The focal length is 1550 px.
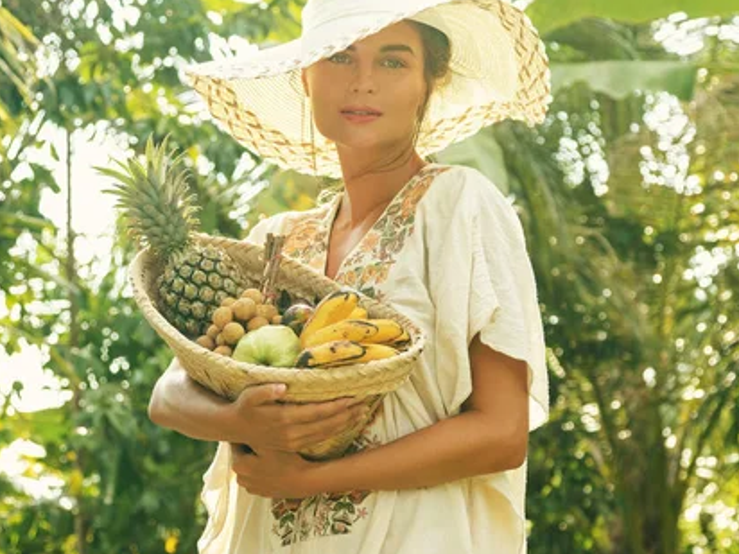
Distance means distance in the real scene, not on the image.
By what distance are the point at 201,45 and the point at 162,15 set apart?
0.83 ft

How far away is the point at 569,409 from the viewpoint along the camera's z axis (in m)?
7.99

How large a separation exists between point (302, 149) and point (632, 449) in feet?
17.8

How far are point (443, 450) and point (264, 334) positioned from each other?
1.13 ft

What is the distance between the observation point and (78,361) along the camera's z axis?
6197 millimetres

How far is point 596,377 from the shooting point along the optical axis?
26.1 ft

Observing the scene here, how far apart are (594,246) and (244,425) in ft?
19.2

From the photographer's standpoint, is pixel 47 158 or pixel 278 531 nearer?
pixel 278 531

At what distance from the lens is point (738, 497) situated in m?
9.92

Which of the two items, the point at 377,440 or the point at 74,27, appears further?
the point at 74,27

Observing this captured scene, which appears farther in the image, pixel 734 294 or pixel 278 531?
pixel 734 294

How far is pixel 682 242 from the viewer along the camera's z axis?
25.7 ft

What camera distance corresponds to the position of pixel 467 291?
2.42 m

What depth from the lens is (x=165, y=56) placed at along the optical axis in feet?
21.6

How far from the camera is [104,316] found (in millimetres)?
6468

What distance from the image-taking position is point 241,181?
21.8ft

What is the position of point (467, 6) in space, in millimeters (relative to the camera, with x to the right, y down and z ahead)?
(167, -461, 2642)

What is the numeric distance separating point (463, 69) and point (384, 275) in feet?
1.67

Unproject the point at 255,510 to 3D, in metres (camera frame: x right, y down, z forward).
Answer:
(-0.19, 0.39, 2.58)

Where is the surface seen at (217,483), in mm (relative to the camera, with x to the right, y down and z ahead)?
(-273, 372, 2798)

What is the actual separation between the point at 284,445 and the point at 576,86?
5520mm
